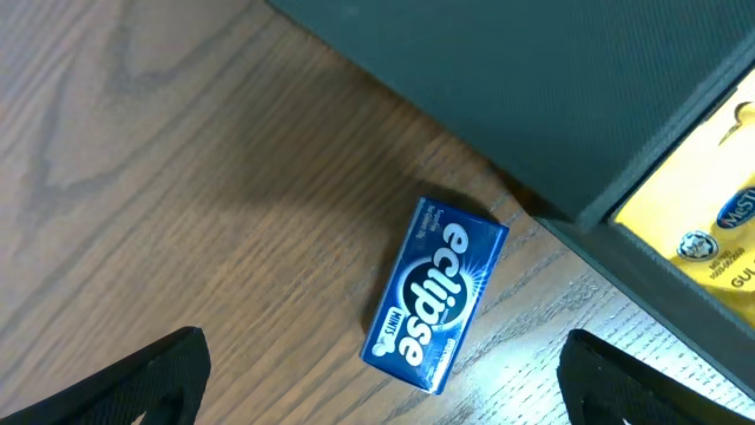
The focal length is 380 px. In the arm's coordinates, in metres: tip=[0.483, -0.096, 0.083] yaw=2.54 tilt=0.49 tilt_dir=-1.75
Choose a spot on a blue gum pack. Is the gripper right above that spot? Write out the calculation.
Blue gum pack: at (433, 309)
Spot straight below the gripper: (411, 291)
Error right in the picture ≈ 0.010 m
Error up in the picture ≈ -0.007 m
Picture right, in the arm's axes = (cos(yaw), sin(yaw)) = (cos(2.54), sin(2.54)) = (-0.824, 0.566)
Picture up, in the arm's axes = (-sin(yaw), cos(yaw)) = (-0.566, -0.824)
Move = error right × picture right + error up × picture up = 0.010 × (-0.824, 0.566) + (-0.007) × (-0.566, -0.824) = (-0.004, 0.011) m
Goal = tip + move = (0.483, -0.096) + (-0.004, 0.011) = (0.479, -0.085) m
Length of the move = √((-0.004)² + 0.011²) = 0.012 m
Lined up (within 0.02 m)? 0.012 < 0.02, so yes
